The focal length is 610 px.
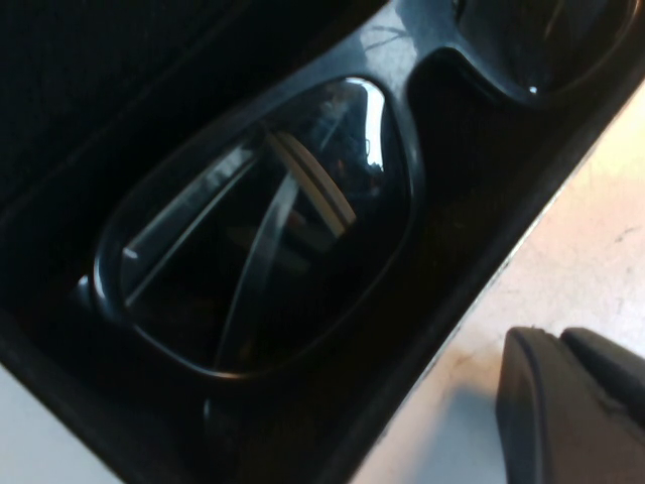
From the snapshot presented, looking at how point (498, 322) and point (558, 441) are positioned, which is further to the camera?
point (498, 322)

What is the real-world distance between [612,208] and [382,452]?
6.2 cm

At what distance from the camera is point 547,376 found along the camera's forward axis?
0.304 feet

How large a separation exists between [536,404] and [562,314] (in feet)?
0.087

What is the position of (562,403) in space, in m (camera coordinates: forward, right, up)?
(0.085, 0.034, -0.021)

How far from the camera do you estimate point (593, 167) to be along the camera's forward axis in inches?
4.57

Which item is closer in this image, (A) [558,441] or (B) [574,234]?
(A) [558,441]

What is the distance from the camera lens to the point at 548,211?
0.371 ft

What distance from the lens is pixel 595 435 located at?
0.077m

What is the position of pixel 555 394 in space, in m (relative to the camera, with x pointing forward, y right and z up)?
(0.087, 0.034, -0.021)

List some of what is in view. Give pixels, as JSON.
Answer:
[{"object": "glasses", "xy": [263, 223]}]

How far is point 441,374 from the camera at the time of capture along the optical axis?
0.104 meters

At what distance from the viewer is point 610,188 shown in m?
0.115

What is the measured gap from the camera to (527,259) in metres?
0.110

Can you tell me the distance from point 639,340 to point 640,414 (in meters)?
0.029

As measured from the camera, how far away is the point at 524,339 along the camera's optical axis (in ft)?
0.355

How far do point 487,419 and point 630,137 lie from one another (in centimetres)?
6.2
